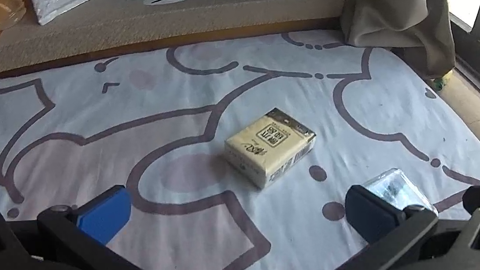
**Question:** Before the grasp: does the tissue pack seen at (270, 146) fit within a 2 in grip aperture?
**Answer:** No

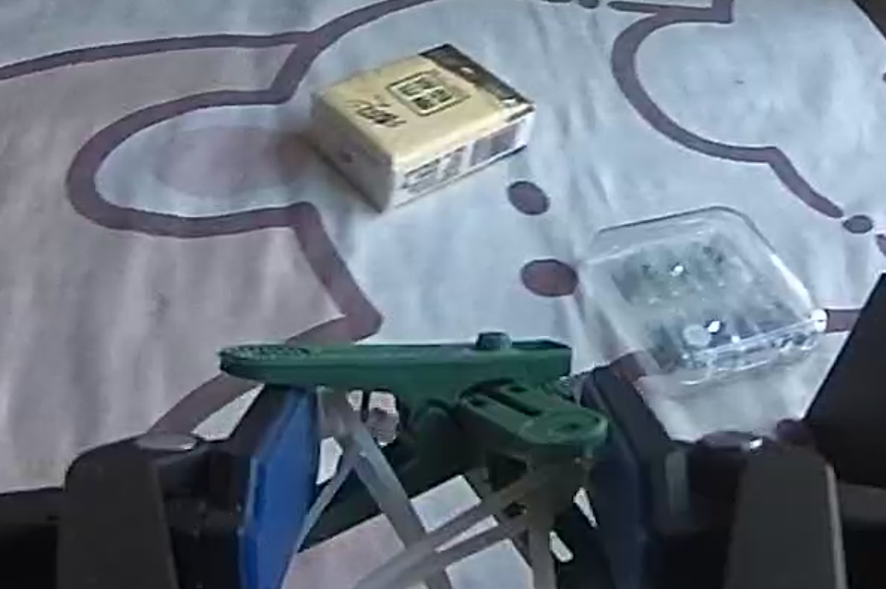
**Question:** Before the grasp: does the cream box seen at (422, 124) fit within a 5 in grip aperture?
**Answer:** Yes

